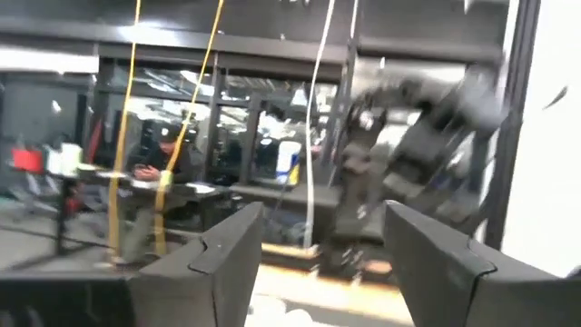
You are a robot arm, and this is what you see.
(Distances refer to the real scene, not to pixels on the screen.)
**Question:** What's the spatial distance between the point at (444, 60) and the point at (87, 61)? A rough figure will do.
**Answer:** 3.5 metres

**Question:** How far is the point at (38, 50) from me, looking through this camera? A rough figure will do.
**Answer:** 3.0 metres

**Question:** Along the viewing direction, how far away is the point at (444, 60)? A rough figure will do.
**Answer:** 2.7 metres

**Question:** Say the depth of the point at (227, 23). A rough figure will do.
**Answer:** 2.9 metres

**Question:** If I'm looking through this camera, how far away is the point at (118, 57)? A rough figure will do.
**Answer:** 3.0 metres

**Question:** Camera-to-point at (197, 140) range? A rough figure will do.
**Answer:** 2.9 metres

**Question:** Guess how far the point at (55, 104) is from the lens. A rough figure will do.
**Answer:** 3.0 metres

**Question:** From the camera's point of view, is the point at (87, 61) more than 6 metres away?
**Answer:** no

